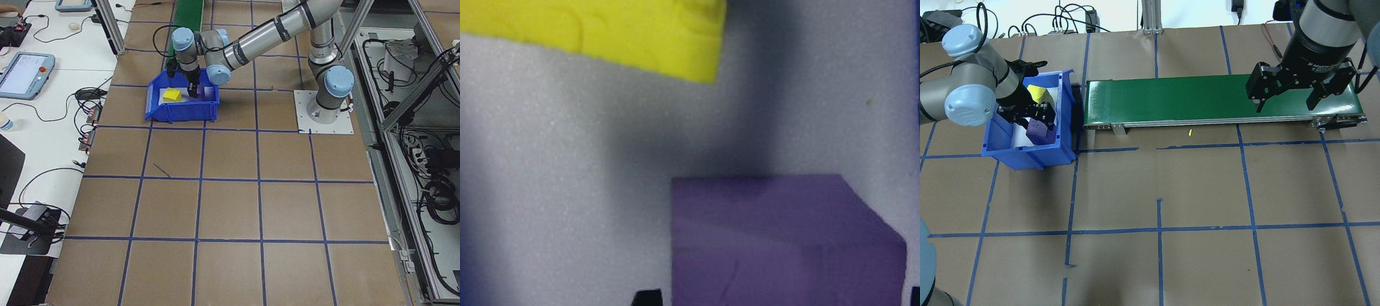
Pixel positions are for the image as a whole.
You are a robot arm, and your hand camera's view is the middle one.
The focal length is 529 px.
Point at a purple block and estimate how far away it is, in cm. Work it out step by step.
Location: (786, 293)
Endpoints: (672, 285), (903, 285)
Size in the image = 903 - 672 = 231 px
Physical size ~ 5.7 cm
Distance from the camera = focal length * physical size / size in the image = 529 * 5.7 / 231 = 13.1 cm
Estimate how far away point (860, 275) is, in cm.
12.9
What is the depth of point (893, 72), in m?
0.18
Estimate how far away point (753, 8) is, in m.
0.17
